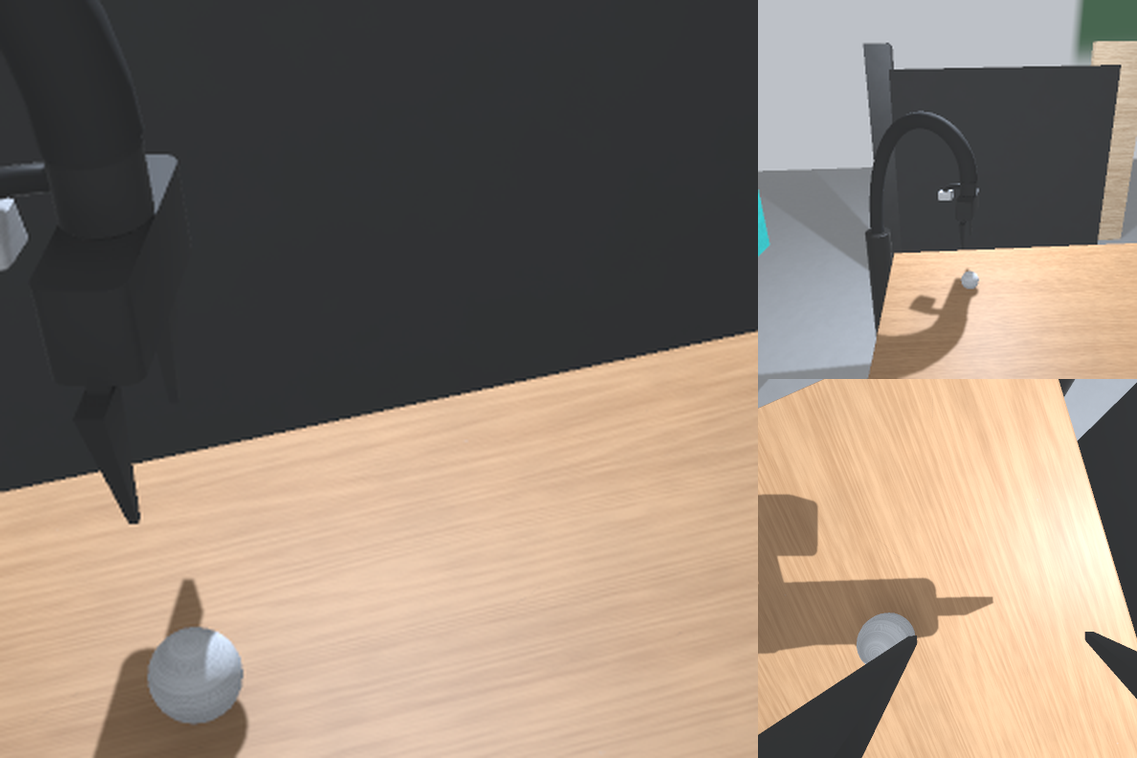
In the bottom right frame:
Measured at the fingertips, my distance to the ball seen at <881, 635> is 9.9 centimeters.
